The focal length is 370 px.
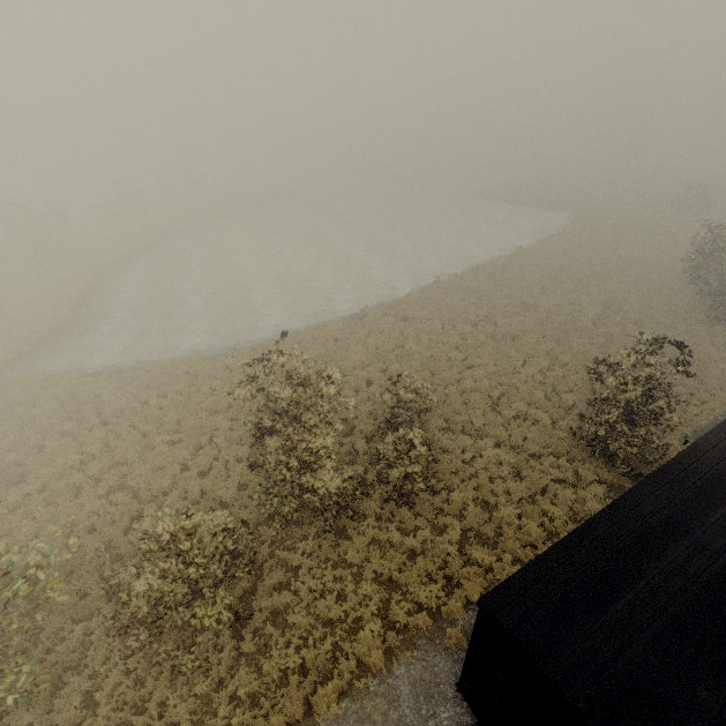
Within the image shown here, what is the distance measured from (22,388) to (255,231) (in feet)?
104

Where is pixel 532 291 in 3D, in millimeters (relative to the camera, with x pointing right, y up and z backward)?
(11585, 4887, -25207)

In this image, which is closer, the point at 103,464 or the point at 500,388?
the point at 103,464

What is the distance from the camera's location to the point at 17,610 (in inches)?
295

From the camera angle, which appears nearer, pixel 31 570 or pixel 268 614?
pixel 31 570

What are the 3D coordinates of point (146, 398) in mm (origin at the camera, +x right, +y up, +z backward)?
(-10369, -1710, -17679)

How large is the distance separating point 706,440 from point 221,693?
11596 mm

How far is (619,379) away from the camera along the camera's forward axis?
1115cm

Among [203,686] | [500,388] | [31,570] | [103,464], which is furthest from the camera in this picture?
[500,388]

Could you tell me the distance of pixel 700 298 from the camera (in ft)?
69.4

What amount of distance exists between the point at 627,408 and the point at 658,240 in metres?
31.3

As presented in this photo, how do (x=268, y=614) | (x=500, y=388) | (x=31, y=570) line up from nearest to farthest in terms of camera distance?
(x=31, y=570) < (x=268, y=614) < (x=500, y=388)

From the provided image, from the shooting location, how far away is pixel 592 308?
73.1 ft

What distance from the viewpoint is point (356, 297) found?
90.6 ft

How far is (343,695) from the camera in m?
8.35

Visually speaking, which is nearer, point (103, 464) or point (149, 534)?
point (149, 534)
